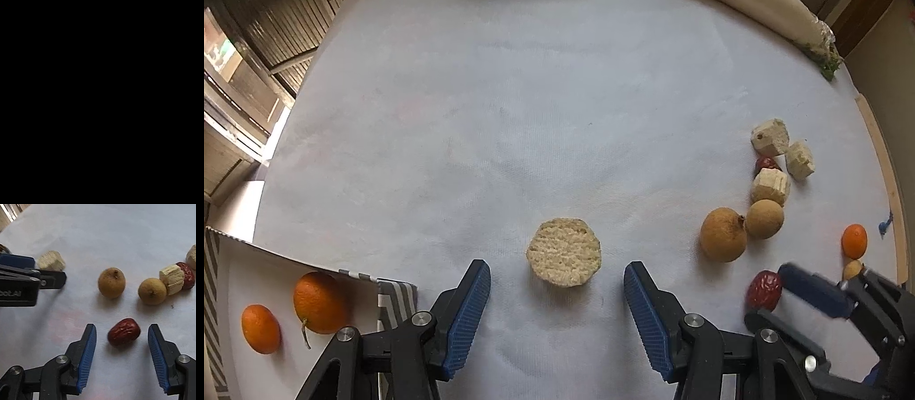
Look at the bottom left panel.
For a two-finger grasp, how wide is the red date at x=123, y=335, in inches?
0.7 in.
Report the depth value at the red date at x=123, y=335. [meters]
0.120 m.
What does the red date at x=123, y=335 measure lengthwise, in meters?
0.027 m.
